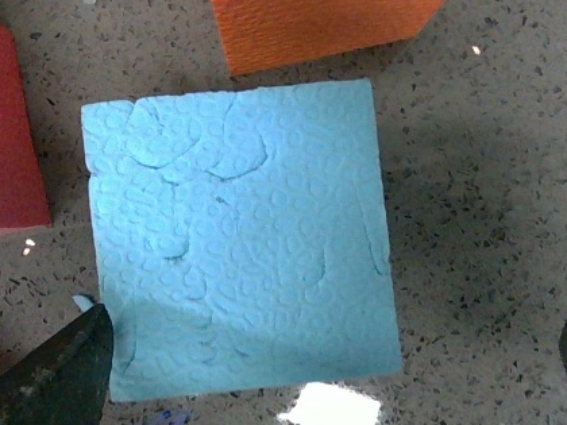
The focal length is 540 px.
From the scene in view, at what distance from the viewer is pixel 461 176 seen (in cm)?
17.4

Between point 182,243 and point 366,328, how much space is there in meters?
0.04

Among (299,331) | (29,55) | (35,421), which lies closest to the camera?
(35,421)

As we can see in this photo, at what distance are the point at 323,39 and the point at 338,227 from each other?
0.07m

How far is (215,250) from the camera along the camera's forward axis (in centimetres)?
10.5

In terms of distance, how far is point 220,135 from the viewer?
0.11m

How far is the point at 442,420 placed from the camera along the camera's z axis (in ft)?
0.56

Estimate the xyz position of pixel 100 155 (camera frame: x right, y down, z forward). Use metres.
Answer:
(-0.035, -0.011, 0.105)

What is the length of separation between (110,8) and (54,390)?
0.420 ft

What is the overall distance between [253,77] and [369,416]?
0.11 m

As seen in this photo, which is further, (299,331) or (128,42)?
(128,42)

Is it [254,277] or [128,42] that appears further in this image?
[128,42]

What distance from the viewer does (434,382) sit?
0.17m

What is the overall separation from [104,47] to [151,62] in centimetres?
1.5

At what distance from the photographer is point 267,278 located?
105 mm

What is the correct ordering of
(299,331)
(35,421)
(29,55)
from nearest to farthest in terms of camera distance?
1. (35,421)
2. (299,331)
3. (29,55)

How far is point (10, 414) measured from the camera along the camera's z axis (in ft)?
0.23

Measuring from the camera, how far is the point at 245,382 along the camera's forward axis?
0.10 metres

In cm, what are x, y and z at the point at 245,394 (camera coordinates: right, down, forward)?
(-1.2, 5.7, 16.8)

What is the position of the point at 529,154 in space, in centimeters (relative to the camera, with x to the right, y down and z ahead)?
(8.0, -1.9, 17.6)

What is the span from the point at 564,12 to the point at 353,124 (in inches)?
4.58

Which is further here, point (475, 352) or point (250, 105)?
point (475, 352)

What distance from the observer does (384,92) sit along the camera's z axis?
17.3cm
